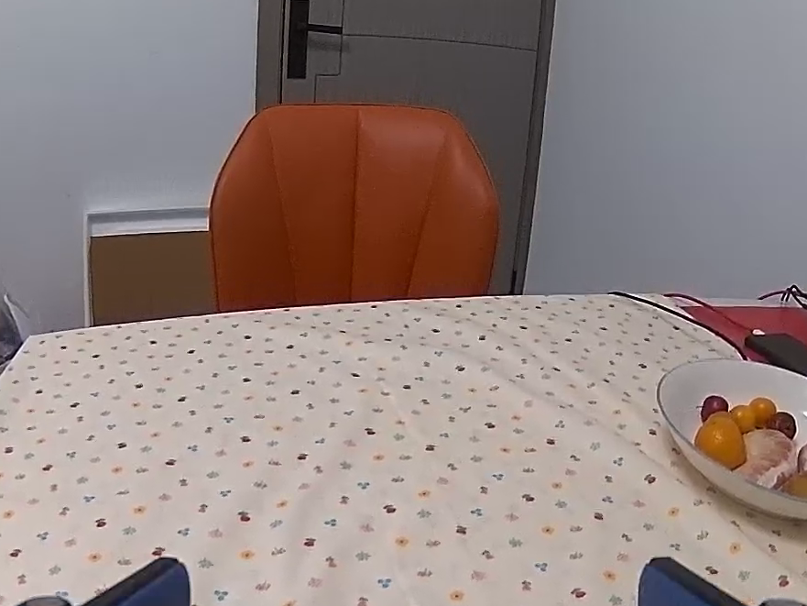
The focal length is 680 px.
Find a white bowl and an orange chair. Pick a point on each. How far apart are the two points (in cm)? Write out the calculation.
White bowl: at (688, 386), depth ≈ 52.6 cm
Orange chair: at (354, 212), depth ≈ 117.0 cm
Difference across the image ≈ 46.3 cm
Depth difference = 117.0 − 52.6 = 64.4 cm
Distance = √(difference across the image² + depth difference²) = √(46.3² + 64.4²) = 79.3 cm
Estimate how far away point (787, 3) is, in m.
1.011
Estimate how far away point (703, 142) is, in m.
1.355
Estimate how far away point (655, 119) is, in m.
1.503
